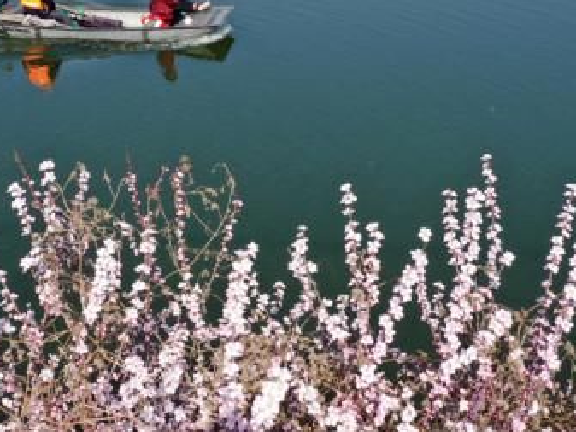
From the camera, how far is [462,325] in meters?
4.82

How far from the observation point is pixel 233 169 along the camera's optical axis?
36.4ft

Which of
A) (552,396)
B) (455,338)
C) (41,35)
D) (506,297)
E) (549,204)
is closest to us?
(455,338)

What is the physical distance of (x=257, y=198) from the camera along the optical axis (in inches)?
405

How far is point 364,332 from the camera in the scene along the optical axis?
4812 millimetres

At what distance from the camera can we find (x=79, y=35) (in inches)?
612

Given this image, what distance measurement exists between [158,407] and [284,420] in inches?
27.6

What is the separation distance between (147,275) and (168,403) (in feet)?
4.58

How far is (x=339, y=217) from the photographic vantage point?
9.95m

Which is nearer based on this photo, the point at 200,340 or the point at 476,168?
the point at 200,340

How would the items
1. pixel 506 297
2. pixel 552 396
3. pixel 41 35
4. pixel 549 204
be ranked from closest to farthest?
pixel 552 396, pixel 506 297, pixel 549 204, pixel 41 35

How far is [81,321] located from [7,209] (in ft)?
19.2

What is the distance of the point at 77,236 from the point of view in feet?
19.9

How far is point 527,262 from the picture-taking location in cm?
908

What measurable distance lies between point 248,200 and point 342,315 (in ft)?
17.9

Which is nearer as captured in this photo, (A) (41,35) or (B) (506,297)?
(B) (506,297)

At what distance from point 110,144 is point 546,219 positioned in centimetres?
612

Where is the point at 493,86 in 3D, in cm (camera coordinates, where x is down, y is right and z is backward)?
(-221, 348, -1408)

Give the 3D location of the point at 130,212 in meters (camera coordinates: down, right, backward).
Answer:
(-0.04, -1.91, -9.63)

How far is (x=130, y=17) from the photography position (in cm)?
1636

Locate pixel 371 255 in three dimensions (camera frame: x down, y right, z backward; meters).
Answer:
(0.26, 0.54, -5.31)

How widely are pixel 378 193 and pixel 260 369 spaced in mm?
6610
